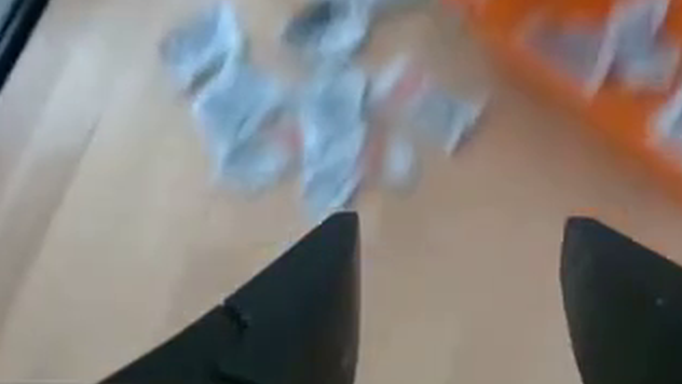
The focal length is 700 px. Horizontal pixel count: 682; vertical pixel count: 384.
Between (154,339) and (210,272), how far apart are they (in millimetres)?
40

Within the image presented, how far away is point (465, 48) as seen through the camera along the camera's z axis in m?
0.365

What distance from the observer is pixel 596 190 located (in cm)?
30.6

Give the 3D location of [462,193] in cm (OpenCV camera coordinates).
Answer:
(5.8, 0.0, 32.7)

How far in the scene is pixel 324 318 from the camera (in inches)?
3.22

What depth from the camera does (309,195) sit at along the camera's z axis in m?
0.349

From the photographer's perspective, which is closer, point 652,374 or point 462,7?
point 652,374

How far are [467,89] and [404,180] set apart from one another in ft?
0.192

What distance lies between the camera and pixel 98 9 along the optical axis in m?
0.475

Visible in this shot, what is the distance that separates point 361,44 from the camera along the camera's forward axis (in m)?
0.384

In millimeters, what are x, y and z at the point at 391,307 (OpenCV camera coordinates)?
(23, 52, 318)

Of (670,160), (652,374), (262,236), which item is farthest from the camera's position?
(262,236)

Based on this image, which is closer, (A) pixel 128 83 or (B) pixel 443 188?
(B) pixel 443 188

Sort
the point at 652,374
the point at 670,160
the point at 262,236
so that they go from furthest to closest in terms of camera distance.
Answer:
the point at 262,236 → the point at 670,160 → the point at 652,374

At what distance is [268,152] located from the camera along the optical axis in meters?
0.369

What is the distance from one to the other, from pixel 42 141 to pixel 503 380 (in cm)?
30.6

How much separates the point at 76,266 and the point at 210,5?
0.575ft

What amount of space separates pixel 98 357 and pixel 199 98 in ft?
0.486

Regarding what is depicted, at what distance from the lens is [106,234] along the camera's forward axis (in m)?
0.382

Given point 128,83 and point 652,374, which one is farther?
point 128,83

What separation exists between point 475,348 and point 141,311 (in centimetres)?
16.4

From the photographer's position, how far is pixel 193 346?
6.9 cm

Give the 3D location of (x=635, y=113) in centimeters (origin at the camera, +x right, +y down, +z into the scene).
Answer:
(13.6, -3.6, 31.2)
